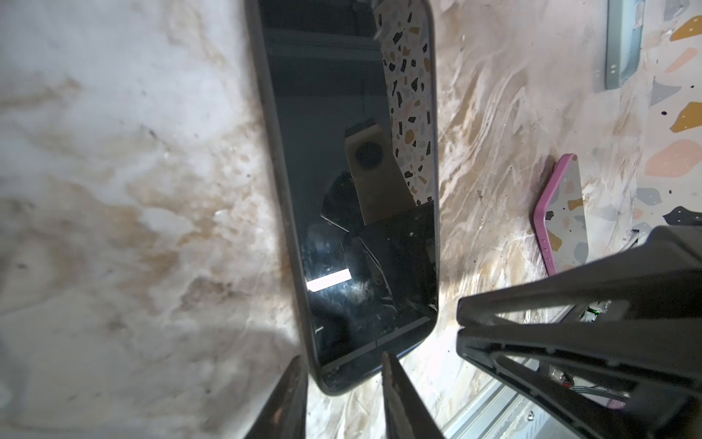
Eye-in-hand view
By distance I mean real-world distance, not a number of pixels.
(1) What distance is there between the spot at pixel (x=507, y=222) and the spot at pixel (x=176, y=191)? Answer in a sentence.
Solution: distance from the spot at pixel (x=507, y=222) to the spot at pixel (x=176, y=191) is roughly 20 cm
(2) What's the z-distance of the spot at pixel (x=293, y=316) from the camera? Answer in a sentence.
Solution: The camera sees the spot at pixel (x=293, y=316) at a depth of 10 cm.
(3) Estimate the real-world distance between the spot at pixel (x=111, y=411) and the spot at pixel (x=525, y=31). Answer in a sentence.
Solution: Between the spot at pixel (x=111, y=411) and the spot at pixel (x=525, y=31), the distance is 27 cm.
